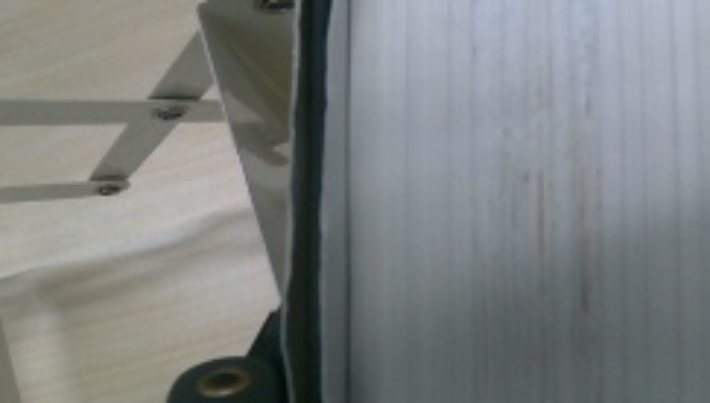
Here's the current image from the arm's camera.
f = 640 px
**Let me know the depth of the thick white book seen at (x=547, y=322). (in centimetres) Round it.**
6 centimetres

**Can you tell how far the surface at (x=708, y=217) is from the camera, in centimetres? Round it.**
6 centimetres

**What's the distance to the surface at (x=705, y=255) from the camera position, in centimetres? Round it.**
6 centimetres

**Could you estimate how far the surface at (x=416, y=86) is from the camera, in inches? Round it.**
3 inches

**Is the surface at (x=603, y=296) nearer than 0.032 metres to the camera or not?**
no

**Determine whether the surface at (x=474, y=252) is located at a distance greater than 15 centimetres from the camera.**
no

